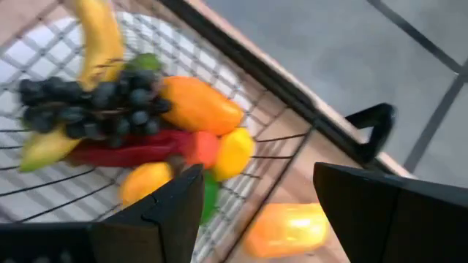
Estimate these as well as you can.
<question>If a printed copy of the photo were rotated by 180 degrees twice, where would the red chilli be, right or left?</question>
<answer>Left</answer>
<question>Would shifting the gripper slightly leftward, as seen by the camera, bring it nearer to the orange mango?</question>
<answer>Yes</answer>
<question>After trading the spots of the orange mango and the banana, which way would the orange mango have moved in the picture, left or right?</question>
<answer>Left</answer>
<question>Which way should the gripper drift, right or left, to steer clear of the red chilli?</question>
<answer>Right</answer>
